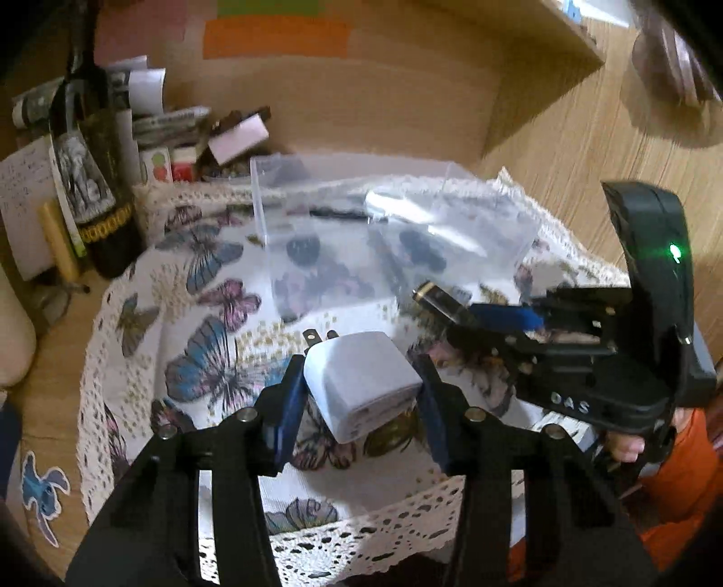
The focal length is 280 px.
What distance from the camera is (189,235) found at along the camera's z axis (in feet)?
0.781

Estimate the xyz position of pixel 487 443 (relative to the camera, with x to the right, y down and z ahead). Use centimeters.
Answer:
(3.3, 4.0, 6.0)

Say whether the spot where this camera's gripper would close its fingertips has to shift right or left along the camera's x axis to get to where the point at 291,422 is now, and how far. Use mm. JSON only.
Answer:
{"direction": "left", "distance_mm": 23}

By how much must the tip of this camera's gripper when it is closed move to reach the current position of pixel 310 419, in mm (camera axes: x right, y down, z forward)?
(-29, 38, 15)

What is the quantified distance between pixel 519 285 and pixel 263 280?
0.266 metres

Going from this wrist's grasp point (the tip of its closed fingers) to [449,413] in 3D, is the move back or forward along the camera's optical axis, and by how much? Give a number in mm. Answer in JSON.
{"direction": "back", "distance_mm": 54}

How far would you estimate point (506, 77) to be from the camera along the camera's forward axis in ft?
1.191

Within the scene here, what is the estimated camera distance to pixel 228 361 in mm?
162

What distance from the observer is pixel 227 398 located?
14.4 cm

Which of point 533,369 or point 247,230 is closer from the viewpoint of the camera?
point 533,369

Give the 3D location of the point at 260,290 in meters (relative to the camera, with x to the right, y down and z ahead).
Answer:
(-0.080, -0.001, 0.211)

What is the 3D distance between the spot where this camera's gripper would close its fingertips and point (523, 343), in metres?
0.090

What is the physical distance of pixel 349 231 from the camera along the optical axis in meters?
0.163

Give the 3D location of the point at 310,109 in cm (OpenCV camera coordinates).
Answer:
(-7.5, -26.9, 34.1)

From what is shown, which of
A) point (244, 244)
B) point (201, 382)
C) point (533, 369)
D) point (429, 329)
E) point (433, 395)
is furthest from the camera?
point (244, 244)

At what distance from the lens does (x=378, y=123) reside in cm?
39.3

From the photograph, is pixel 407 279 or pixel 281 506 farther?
pixel 407 279

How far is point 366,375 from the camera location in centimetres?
9.5

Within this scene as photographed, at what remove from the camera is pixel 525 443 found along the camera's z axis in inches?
2.46

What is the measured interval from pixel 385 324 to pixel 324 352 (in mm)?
110

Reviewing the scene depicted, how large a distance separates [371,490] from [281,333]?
117 mm

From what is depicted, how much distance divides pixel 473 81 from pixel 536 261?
353mm

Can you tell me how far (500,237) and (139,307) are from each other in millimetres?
318

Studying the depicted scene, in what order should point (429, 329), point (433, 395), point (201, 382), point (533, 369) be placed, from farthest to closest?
1. point (429, 329)
2. point (201, 382)
3. point (533, 369)
4. point (433, 395)

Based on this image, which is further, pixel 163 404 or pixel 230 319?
pixel 230 319

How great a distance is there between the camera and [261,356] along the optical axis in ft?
0.558

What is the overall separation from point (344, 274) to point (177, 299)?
0.139 meters
